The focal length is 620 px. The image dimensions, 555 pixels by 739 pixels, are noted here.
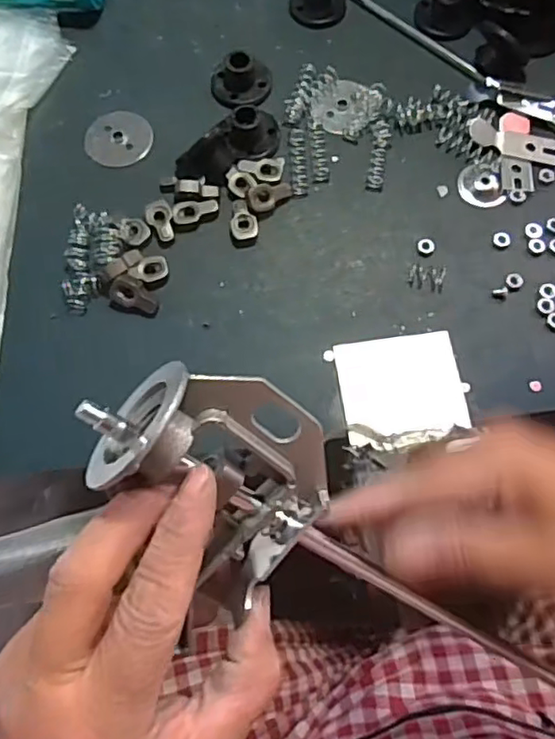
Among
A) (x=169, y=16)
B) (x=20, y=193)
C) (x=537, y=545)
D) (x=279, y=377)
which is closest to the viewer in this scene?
(x=537, y=545)

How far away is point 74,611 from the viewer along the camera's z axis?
190mm

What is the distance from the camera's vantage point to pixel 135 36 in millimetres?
454

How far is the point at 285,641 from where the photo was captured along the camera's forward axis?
1.776 ft

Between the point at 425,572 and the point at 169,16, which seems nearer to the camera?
the point at 425,572

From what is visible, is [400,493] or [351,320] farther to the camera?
[351,320]

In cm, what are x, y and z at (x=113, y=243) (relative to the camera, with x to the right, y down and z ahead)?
(-10.6, -8.3, 39.7)

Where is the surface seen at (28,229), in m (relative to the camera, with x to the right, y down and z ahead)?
(-0.164, -0.094, 0.407)

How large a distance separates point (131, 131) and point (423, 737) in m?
0.437

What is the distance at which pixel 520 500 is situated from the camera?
0.233 meters

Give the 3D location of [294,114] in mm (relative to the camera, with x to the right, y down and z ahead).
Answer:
(13, -183, 426)

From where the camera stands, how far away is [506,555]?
235mm

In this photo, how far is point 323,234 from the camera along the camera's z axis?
404 mm

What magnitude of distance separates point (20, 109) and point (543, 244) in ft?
1.204

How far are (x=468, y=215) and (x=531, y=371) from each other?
11.1 cm

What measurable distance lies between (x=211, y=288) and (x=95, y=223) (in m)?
0.087

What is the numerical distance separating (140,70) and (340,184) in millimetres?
179

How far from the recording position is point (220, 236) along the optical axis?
1.330ft

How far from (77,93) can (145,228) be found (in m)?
0.130

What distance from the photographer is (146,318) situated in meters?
0.393

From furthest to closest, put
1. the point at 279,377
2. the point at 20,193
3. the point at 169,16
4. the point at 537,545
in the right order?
the point at 169,16, the point at 20,193, the point at 279,377, the point at 537,545

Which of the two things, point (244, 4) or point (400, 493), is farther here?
point (244, 4)

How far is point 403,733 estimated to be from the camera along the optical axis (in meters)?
0.405
